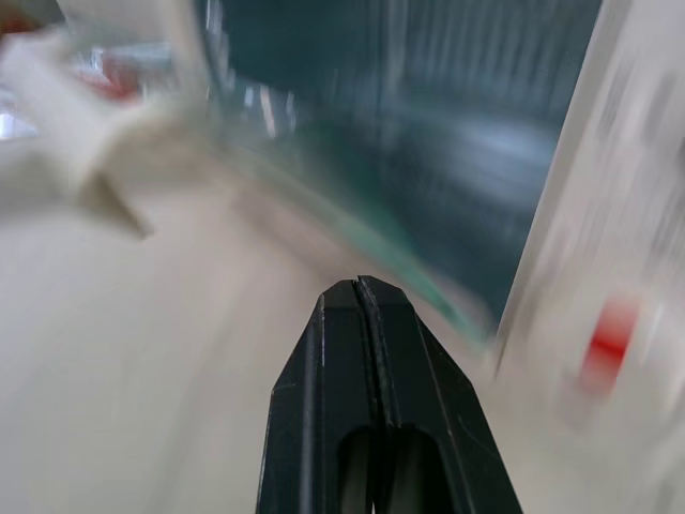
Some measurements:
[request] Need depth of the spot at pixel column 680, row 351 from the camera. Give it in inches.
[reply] 5.0
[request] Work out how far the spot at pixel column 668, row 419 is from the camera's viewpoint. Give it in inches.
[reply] 5.4
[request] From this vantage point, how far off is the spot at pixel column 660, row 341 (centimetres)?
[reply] 13.0
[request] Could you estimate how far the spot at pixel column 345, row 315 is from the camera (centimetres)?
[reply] 7.5
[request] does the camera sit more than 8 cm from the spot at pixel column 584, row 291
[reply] yes
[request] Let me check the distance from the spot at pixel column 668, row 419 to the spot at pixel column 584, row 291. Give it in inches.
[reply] 1.9
